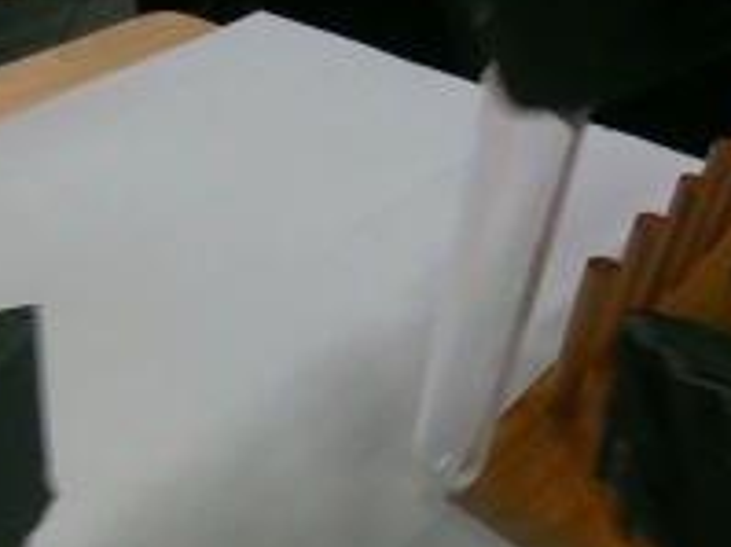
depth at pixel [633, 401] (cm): 9.2
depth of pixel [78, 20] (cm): 214.2
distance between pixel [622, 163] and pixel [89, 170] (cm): 26.9
